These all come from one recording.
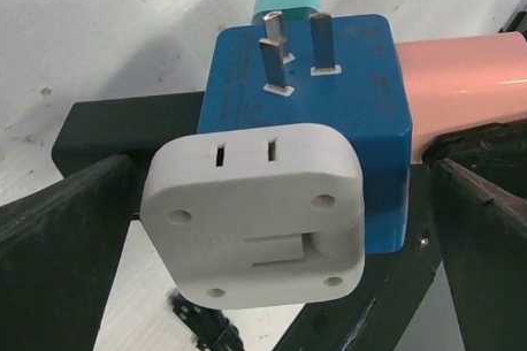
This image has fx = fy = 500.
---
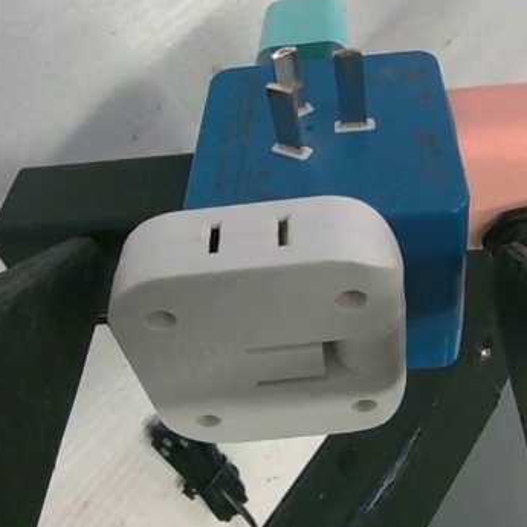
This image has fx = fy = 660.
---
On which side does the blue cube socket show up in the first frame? right
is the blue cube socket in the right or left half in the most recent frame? right
